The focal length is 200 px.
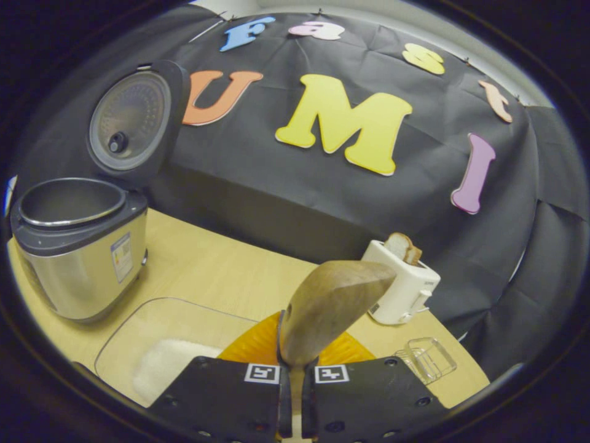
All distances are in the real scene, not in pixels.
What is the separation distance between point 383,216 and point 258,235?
36.6 centimetres

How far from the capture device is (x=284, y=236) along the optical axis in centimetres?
57.9

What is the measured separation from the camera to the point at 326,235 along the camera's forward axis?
1.846ft

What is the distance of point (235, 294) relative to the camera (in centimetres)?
32.3

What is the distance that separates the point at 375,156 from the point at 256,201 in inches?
14.17

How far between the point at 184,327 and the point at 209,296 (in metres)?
0.087

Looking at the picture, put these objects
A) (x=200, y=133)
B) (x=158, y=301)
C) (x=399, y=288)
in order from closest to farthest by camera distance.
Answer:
(x=158, y=301), (x=399, y=288), (x=200, y=133)

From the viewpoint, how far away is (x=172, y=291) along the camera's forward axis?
26.1 cm

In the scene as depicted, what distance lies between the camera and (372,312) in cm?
37.3

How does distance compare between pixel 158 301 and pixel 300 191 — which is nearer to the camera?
pixel 158 301

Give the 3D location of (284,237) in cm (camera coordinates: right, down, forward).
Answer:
(-3.0, 5.0, 58.0)

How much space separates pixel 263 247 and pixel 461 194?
64.1 centimetres

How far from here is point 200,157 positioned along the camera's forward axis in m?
0.556

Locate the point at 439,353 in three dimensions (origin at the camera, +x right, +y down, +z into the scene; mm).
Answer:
(319, 309, 253)

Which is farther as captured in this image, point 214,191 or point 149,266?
point 214,191

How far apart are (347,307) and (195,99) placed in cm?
80.2

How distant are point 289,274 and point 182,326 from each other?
29.6 centimetres

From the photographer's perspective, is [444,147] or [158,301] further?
[444,147]

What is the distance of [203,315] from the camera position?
0.792ft

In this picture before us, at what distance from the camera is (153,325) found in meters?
0.183

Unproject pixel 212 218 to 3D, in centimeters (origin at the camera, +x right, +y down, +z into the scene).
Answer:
(-25.6, -1.7, 59.2)

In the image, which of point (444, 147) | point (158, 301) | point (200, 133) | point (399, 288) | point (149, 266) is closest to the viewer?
point (158, 301)

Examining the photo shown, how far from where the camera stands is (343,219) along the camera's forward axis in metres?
0.542
